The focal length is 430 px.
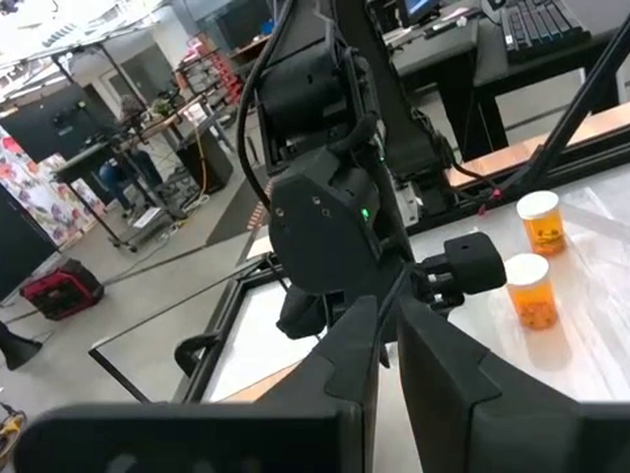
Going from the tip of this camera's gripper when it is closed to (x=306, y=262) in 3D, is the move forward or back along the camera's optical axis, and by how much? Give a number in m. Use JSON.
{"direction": "forward", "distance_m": 0.140}

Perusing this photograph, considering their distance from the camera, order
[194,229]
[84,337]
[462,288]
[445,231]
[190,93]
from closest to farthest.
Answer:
1. [462,288]
2. [445,231]
3. [84,337]
4. [194,229]
5. [190,93]

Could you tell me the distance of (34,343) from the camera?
3.343m

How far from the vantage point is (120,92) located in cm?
450.6

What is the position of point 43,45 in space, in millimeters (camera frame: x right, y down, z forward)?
(-2582, -1827, 4269)

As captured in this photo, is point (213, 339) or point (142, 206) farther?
point (142, 206)

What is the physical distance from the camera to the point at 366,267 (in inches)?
9.52

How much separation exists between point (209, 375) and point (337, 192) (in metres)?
0.474

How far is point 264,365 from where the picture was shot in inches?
22.75

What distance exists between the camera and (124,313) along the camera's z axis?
3153mm

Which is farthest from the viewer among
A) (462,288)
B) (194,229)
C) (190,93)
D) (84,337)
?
(190,93)

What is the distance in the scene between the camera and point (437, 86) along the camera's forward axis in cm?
97.0

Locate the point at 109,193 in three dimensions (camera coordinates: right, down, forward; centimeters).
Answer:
(-196.5, -40.9, 424.7)

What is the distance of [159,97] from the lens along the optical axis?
175.97 inches

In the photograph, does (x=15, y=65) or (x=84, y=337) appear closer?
(x=84, y=337)

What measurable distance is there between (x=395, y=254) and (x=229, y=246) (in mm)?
3001

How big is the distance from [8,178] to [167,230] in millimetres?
1527

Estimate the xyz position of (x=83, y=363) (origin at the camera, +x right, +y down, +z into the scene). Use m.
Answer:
(-1.463, 0.805, 2.796)

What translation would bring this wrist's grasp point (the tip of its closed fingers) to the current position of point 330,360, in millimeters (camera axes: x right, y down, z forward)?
(-16, 0, -38)

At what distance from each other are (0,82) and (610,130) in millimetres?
5036

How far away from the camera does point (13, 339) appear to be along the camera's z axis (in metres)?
3.261

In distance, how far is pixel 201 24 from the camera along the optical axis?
4.479 metres

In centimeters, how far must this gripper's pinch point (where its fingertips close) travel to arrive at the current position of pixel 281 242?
14.5

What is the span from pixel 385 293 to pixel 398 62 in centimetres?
88.7

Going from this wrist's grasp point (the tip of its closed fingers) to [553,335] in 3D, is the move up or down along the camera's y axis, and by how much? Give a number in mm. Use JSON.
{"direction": "down", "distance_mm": 78}

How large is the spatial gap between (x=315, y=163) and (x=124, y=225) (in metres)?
4.512

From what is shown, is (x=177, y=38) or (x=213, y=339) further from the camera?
(x=177, y=38)
